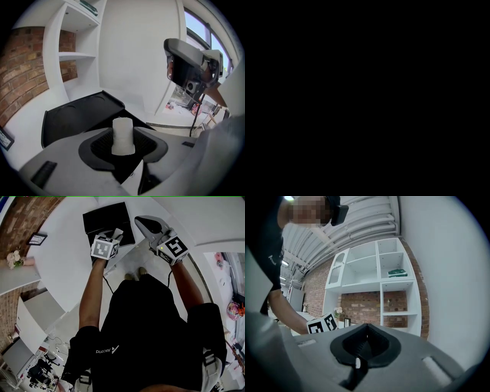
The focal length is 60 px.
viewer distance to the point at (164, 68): 0.508 metres
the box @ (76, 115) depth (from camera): 0.141 metres
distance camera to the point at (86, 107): 0.172 metres
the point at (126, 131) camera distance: 0.102 metres
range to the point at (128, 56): 0.560 metres
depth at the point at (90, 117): 0.146 metres
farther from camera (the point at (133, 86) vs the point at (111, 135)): the point at (133, 86)
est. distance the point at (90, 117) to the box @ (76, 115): 0.045 metres
